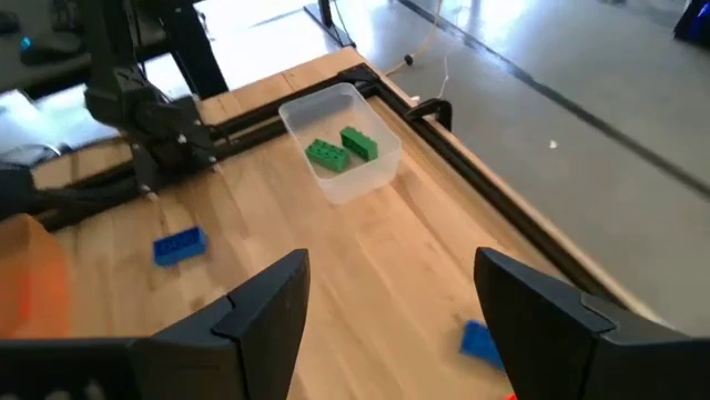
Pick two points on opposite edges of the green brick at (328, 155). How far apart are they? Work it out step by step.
Real size ≈ 7.0 cm
Edges: (308, 147), (348, 163)
Size in pixels = √((348 - 308)² + (163 - 147)²) = 43 px
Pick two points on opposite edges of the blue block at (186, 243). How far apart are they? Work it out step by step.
Real size ≈ 7.1 cm
Edges: (153, 256), (205, 237)
Size in pixels = √((205 - 153)² + (256 - 237)²) = 55 px
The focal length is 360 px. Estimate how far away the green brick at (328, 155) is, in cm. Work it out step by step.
Depth = focal length · real size / size in pixels = 360 · 7.0 / 43 = 58.6 cm
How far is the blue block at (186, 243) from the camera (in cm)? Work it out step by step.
Depth = focal length · real size / size in pixels = 360 · 7.1 / 55 = 46.5 cm
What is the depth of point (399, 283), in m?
0.44
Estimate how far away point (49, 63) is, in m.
0.72
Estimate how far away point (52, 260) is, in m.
0.47
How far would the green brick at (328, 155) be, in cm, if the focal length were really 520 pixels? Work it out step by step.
Depth = focal length · real size / size in pixels = 520 · 7.0 / 43 = 84.7 cm
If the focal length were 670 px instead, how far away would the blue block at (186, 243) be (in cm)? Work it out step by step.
Depth = focal length · real size / size in pixels = 670 · 7.1 / 55 = 86.5 cm
